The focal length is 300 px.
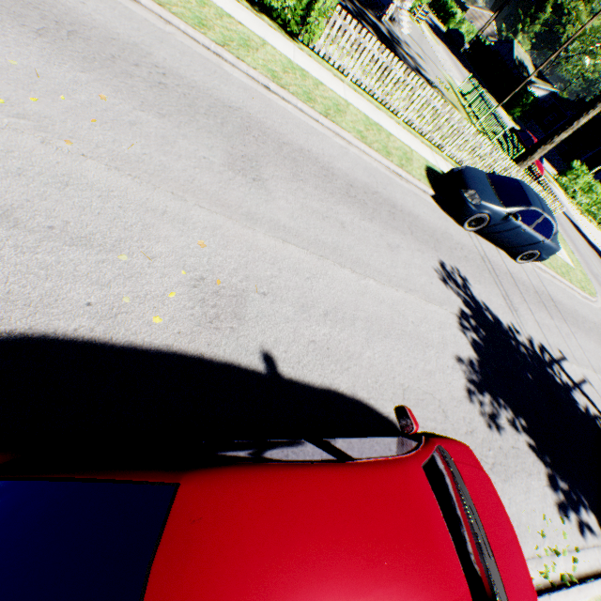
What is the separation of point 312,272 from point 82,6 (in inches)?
217

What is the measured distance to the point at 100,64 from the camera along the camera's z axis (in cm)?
431

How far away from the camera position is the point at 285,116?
21.6 feet

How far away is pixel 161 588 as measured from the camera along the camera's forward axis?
41.3 inches

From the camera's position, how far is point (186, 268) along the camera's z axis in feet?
11.5

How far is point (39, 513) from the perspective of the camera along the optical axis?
1.14 metres

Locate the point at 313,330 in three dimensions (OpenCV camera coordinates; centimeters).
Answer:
(17, 40, 410)

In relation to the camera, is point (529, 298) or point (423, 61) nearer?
point (529, 298)

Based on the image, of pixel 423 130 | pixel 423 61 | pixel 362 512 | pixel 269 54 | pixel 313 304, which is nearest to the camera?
pixel 362 512

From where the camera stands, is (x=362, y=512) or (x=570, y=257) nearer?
(x=362, y=512)

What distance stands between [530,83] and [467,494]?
7540cm

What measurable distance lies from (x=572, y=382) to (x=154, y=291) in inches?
415

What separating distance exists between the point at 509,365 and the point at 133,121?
8382mm

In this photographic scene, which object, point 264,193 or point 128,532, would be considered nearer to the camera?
point 128,532

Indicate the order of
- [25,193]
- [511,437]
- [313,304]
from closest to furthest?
[25,193]
[313,304]
[511,437]

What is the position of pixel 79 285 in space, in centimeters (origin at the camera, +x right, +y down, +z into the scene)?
(-207, -15, 282)

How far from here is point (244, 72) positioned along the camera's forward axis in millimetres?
6488

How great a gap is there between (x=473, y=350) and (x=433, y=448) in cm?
438

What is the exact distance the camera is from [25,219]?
283 cm

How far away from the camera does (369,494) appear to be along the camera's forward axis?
5.28 ft

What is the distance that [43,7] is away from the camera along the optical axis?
13.9ft

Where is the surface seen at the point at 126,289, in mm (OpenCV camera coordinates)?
(-1755, -109, 3027)

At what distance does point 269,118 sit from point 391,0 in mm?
20793
